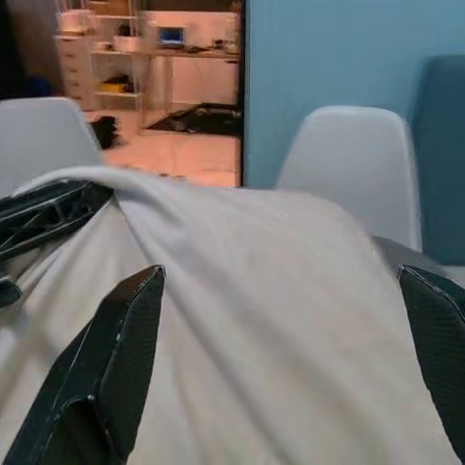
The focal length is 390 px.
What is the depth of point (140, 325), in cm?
9.1
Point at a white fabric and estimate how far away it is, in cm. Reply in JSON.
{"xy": [329, 167], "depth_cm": 92.1}
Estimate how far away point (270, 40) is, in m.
0.874
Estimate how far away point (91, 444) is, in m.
0.070
